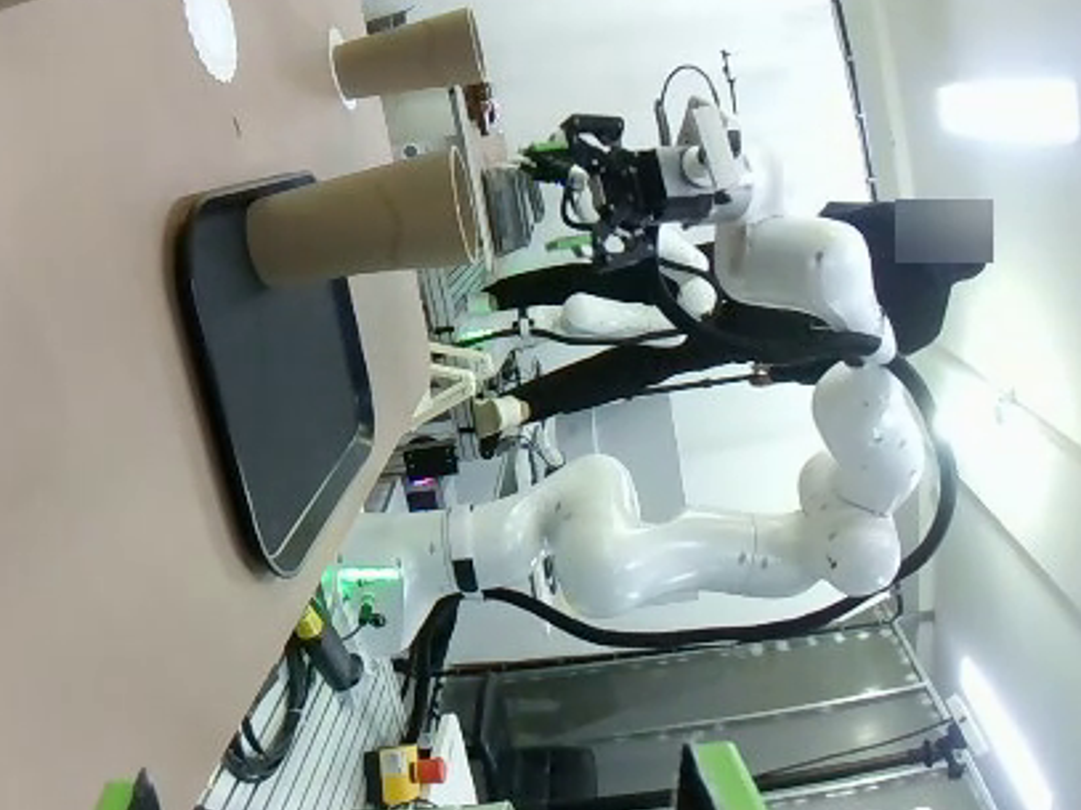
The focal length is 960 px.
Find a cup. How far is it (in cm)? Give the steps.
Position in the image: (405, 213)
Endpoints: (349, 176), (374, 271)
Apparent size = √((374 - 349)² + (271 - 176)²) = 98 px
Real size ≈ 6.9 cm
Depth = focal length · real size / apparent size = 960 · 6.9 / 98 = 67.6 cm
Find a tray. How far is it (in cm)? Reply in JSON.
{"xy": [280, 362], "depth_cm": 76.0}
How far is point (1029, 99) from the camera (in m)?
2.191
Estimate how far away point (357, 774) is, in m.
1.188
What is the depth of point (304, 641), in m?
1.036
